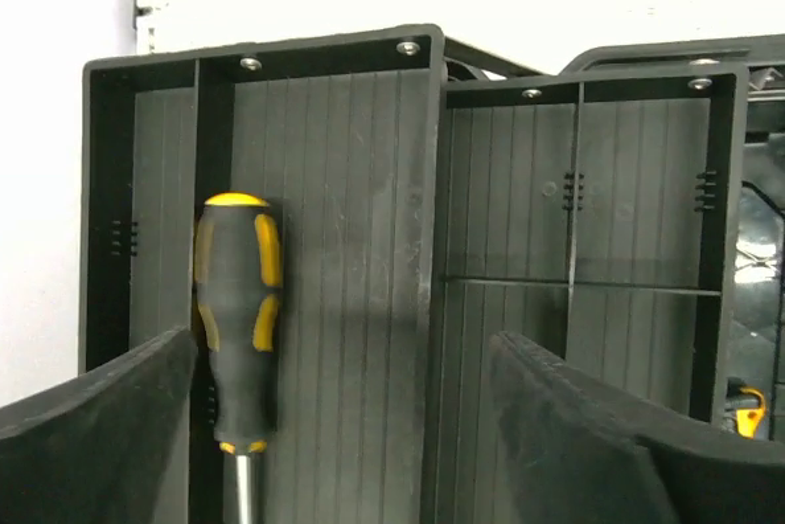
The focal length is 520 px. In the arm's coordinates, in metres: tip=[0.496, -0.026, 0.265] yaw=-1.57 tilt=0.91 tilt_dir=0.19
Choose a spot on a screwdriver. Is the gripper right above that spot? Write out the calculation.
Screwdriver: at (241, 326)
Spot straight below the gripper: (383, 328)
Error right in the image ≈ -0.052 m
Error up in the image ≈ 0.001 m
Image right, in the arm's axes = (cos(yaw), sin(yaw)) = (cos(-1.57), sin(-1.57)) = (0.001, -1.000)
Image up, in the arm's axes = (-sin(yaw), cos(yaw)) = (1.000, 0.001)
Move = error right × image right + error up × image up = -0.052 × (0.001, -1.000) + 0.001 × (1.000, 0.001) = (0.001, 0.052) m
New position = tip + move = (0.496, -0.026) + (0.001, 0.052) = (0.497, 0.026) m
Distance to move = √(0.001² + 0.052²) = 0.052 m
Lined up (within 0.02 m)? 0.052 ≥ 0.02, so no
